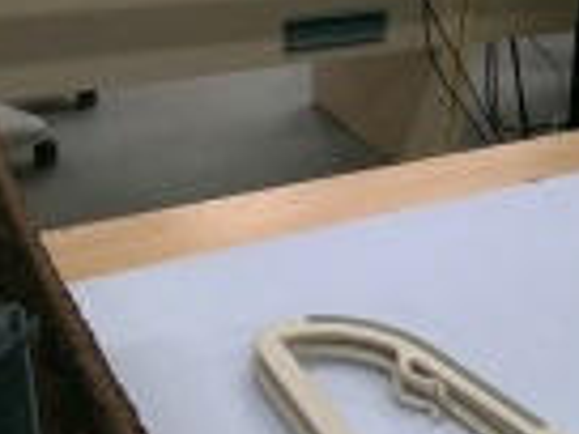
Depth-wise, pixel (376, 78) exceeds pixel (27, 23) by 0.59 m.
Between pixel (134, 129) and pixel (385, 287), the lens is nearest to pixel (385, 287).
The Euclidean distance from pixel (36, 274) to pixel (134, 129) measures 1.97 m.
